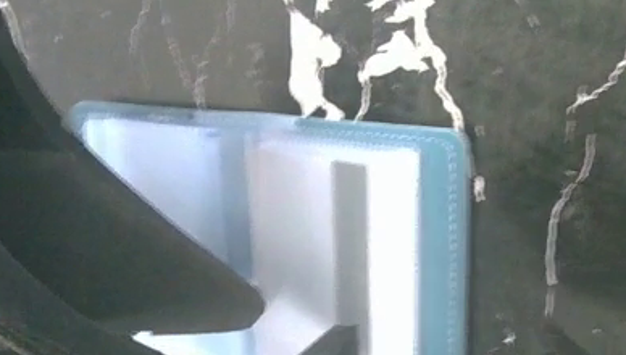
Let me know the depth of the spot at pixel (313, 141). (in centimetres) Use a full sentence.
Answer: The z-distance from the camera to the spot at pixel (313, 141) is 22.2cm.
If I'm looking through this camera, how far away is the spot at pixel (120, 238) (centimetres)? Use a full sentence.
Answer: The range from the camera to the spot at pixel (120, 238) is 20.6cm.
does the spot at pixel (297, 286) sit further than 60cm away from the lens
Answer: No
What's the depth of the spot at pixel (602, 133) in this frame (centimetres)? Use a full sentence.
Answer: The depth of the spot at pixel (602, 133) is 17.2cm.
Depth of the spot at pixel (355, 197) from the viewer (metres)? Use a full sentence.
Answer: The spot at pixel (355, 197) sits 0.214m from the camera.
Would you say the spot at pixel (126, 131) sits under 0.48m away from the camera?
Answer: Yes
